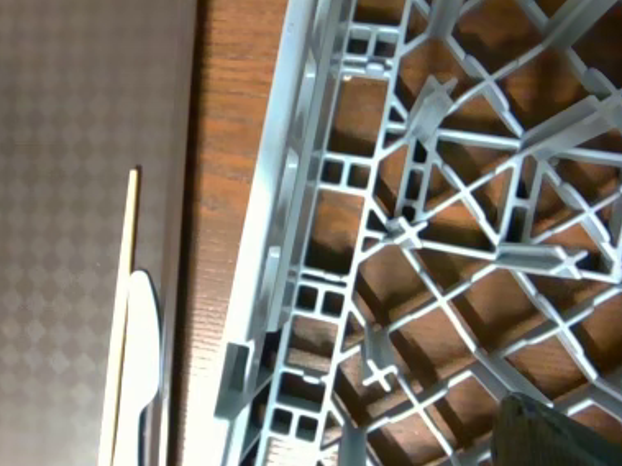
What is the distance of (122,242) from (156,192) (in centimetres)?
3.6

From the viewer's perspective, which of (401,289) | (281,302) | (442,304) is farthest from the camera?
(401,289)

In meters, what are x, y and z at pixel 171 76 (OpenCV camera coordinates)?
(-0.081, -0.091, 0.303)

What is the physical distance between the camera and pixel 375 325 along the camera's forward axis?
0.288 m

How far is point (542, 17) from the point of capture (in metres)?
0.273

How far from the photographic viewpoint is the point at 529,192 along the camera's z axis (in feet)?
0.901

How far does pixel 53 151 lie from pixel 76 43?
0.068m

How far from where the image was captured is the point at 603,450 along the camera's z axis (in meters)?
0.073

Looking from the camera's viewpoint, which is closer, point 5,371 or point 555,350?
point 555,350

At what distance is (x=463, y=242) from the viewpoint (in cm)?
28.3

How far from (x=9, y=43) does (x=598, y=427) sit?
1.286 feet

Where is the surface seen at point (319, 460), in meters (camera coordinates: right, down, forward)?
(0.004, 0.125, 0.295)

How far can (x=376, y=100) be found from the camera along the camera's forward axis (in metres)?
0.293

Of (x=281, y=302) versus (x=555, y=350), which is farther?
(x=555, y=350)

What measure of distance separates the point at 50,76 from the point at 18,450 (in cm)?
23.7

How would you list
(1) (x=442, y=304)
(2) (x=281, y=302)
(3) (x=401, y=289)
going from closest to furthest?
(2) (x=281, y=302)
(1) (x=442, y=304)
(3) (x=401, y=289)

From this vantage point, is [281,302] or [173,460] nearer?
[281,302]

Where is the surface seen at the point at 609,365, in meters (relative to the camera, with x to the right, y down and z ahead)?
(0.143, 0.064, 0.283)

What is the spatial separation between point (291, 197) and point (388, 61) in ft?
0.311

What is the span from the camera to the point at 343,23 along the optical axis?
0.266 m

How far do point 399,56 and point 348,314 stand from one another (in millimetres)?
132

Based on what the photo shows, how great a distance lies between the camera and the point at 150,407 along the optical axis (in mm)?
299

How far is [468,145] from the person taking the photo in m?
0.283
